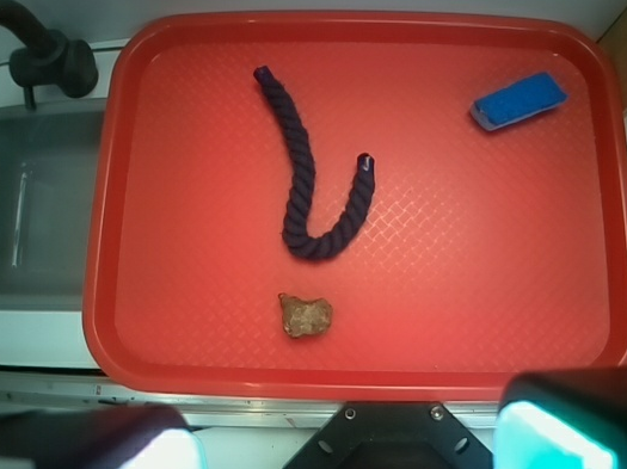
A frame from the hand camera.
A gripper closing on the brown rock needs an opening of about 3.4 centimeters.
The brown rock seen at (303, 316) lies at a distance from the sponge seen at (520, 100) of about 23.4 centimeters.
